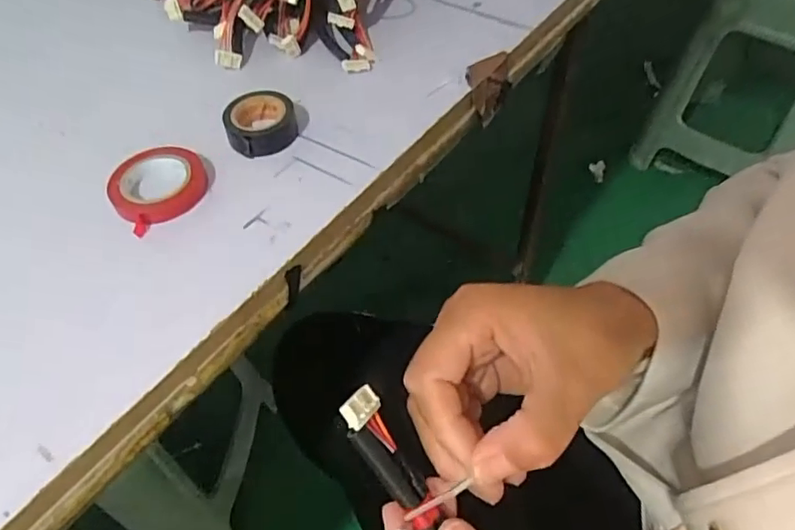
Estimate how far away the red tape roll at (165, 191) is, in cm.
37.2
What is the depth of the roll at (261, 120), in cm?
39.4
